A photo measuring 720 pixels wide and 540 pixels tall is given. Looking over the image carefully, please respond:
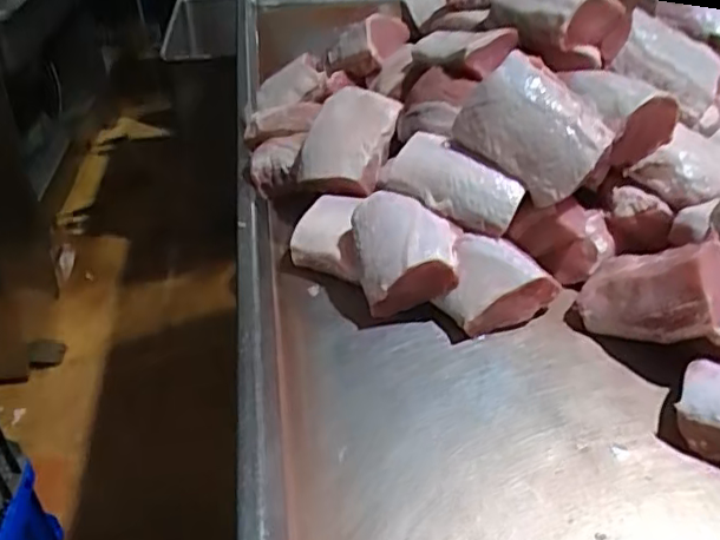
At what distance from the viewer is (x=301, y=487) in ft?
2.142

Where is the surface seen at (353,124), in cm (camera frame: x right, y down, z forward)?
(-0.9, -21.3, 103.1)

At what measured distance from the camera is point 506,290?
2.585 feet

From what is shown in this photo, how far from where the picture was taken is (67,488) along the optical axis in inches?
66.14

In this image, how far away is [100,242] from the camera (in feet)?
7.080

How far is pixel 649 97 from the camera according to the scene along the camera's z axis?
823 mm

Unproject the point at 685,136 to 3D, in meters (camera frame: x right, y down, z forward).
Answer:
(0.418, -0.172, 0.907)

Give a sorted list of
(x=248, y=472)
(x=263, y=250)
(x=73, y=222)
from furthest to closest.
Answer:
(x=73, y=222) → (x=263, y=250) → (x=248, y=472)

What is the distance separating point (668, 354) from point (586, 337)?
88mm

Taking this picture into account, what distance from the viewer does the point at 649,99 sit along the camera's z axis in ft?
2.707

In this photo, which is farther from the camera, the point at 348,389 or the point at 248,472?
the point at 348,389

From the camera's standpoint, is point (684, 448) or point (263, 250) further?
point (263, 250)

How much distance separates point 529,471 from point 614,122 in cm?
41.8

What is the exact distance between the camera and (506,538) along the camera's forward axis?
61.5 cm

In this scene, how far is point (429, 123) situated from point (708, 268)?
1.309 feet

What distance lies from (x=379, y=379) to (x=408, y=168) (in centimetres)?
28.0

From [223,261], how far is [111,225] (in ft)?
1.170

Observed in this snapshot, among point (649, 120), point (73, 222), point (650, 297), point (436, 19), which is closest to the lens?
point (650, 297)

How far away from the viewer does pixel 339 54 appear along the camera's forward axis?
1121mm

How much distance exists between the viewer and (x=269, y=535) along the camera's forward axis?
602mm

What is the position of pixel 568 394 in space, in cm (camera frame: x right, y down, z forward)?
(21.7, 12.9, 73.4)

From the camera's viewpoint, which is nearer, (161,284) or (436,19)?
(436,19)

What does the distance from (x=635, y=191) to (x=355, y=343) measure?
0.392 meters
